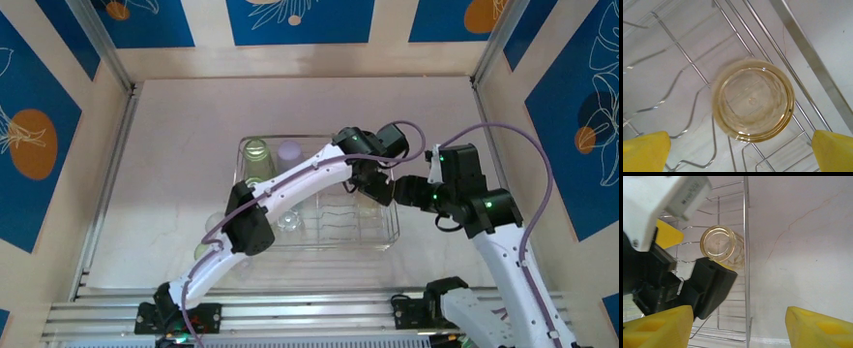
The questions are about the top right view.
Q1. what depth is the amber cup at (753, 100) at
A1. Around 0.197 metres.

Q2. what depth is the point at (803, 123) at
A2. Around 0.205 metres.

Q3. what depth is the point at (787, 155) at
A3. Around 0.212 metres.

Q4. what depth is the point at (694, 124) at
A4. Around 0.200 metres.

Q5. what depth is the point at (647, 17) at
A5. Around 0.176 metres.

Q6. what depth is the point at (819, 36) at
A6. Around 0.186 metres.

